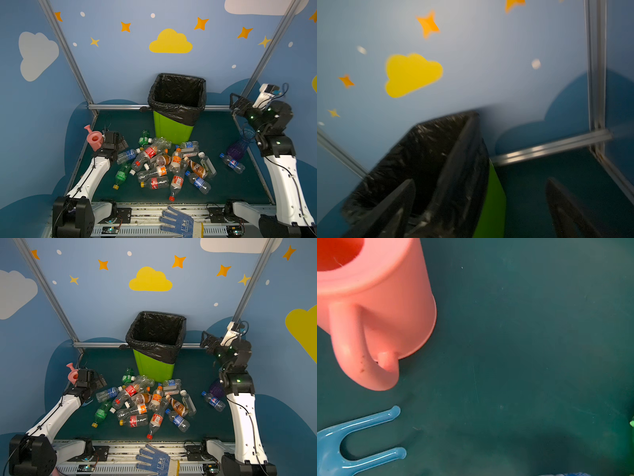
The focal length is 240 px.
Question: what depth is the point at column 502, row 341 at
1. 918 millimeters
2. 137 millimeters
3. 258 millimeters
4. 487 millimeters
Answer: 3

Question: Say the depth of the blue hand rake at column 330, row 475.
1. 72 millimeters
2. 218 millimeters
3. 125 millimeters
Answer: 2

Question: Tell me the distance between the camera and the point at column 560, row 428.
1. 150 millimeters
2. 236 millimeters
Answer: 2

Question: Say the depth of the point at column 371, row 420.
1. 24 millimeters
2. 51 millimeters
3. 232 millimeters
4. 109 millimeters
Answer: 3

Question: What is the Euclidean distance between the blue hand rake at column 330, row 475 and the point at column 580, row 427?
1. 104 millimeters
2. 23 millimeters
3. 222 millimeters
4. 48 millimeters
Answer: 3

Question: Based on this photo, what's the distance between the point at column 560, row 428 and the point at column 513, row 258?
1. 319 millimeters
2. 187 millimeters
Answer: 2

